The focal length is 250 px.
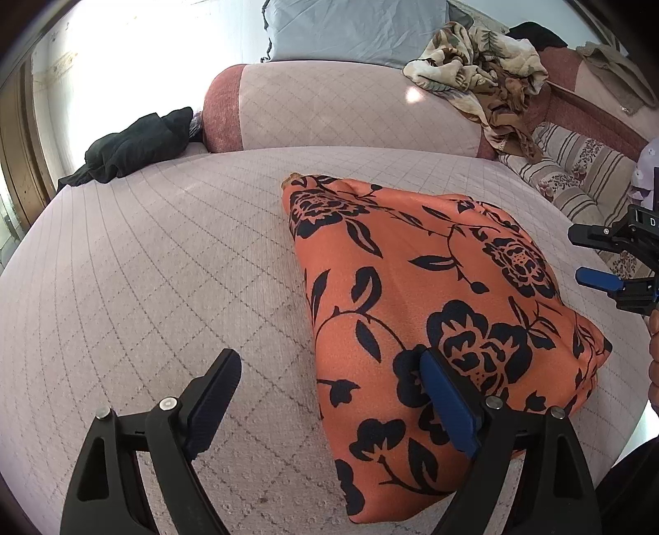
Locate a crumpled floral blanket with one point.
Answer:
(474, 70)

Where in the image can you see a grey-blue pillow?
(353, 29)

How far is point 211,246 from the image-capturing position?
236 millimetres

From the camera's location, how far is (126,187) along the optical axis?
13.56 inches

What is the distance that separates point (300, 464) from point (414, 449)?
0.068 meters

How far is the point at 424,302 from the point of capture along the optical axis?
123 mm

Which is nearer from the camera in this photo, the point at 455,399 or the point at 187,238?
the point at 455,399

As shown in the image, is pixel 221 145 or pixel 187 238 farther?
pixel 221 145

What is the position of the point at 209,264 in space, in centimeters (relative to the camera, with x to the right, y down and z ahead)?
(-11.1, -1.8, 22.0)

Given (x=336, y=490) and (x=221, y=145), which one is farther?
(x=221, y=145)

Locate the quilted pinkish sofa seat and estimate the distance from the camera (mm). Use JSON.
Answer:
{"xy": [143, 267], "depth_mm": 211}

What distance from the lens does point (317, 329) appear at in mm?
129

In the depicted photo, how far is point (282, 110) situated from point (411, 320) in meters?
0.536

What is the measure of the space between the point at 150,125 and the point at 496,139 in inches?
34.91

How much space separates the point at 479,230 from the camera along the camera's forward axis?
7.67 inches

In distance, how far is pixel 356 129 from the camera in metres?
0.504

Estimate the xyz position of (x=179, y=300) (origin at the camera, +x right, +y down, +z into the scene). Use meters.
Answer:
(-0.124, 0.014, 0.188)

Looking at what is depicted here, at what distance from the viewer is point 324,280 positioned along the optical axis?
13.8cm

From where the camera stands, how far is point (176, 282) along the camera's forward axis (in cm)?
20.1

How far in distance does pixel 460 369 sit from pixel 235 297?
16.8 centimetres

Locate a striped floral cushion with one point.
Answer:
[576, 177]
